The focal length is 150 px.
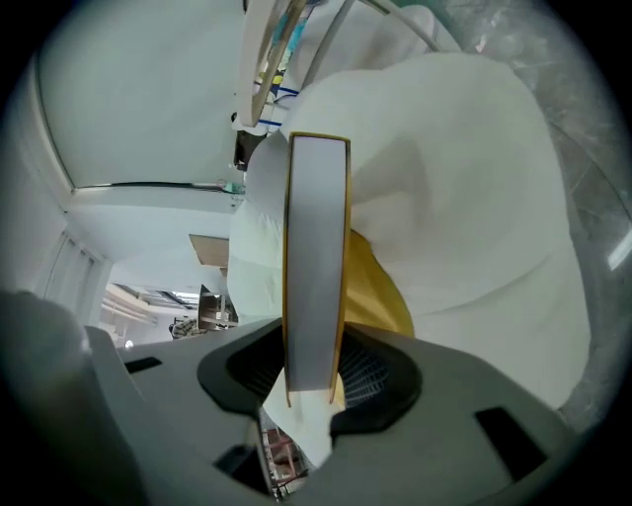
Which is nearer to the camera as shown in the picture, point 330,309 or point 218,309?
point 330,309

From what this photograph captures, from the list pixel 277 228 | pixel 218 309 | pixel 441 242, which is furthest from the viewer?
pixel 218 309

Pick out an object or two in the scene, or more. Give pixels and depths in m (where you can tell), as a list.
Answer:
- cushion (464,178)
- book (317,266): 0.078 m

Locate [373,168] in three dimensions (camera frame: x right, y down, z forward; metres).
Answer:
(0.066, -0.091, 0.149)

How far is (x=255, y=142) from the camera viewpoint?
0.81 metres

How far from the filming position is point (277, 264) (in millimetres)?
509

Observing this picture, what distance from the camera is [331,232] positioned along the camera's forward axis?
0.249 ft

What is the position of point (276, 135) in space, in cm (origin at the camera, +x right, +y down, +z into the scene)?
(-10.1, -29.2, 32.3)

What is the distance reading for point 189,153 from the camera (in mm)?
806

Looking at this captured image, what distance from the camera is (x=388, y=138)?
0.398ft

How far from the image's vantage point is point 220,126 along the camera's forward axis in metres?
0.73

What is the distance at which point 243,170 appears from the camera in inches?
36.27

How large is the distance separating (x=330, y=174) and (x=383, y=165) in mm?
105

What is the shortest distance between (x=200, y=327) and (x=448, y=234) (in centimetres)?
253.4

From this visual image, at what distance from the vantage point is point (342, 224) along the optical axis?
0.08 m

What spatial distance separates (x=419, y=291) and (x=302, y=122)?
12.43 inches

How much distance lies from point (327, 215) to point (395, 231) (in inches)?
4.07
